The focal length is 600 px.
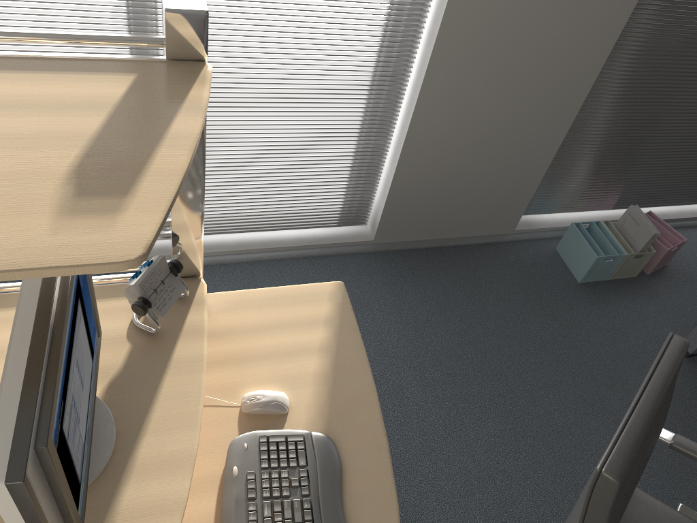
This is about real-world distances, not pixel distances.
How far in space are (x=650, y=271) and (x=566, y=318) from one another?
0.68m

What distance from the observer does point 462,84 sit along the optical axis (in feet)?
7.78

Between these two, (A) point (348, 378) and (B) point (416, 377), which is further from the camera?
(B) point (416, 377)

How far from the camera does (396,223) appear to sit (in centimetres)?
288

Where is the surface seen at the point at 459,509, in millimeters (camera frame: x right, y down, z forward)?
(396, 879, 2145)

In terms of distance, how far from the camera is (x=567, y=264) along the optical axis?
3.15 meters

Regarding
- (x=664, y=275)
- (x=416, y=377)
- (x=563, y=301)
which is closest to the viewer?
(x=416, y=377)

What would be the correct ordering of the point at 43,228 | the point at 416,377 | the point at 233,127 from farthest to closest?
the point at 416,377 → the point at 233,127 → the point at 43,228

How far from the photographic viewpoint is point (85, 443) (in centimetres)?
106

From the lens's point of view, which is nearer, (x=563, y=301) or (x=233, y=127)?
(x=233, y=127)

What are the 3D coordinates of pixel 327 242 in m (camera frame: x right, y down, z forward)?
(-0.10, -0.09, 2.86)

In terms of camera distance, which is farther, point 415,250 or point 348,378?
point 415,250

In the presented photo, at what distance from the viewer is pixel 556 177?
3068mm

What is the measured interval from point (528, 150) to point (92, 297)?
2153 millimetres

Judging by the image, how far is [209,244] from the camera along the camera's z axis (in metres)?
2.71

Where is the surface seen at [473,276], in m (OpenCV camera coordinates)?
(0.61, 0.08, 2.96)

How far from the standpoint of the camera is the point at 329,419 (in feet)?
4.82

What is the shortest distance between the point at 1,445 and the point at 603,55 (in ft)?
8.19

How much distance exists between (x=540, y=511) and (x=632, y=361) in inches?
37.6

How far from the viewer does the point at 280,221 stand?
2.75 m

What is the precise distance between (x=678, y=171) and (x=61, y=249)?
3.40 meters

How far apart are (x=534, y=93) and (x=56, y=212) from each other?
2.18 meters

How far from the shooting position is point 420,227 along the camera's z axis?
295 cm
